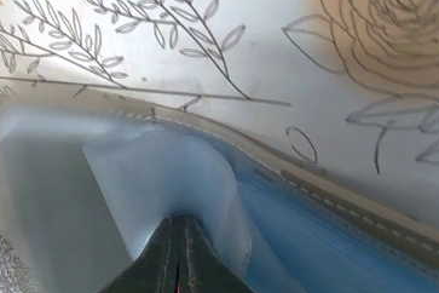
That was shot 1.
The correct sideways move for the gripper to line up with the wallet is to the left.
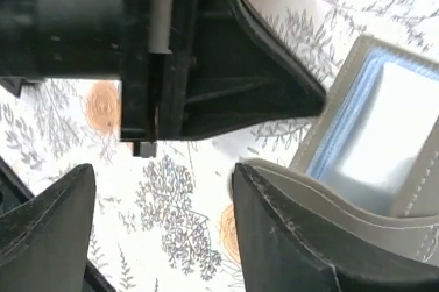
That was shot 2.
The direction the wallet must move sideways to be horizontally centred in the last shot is left.
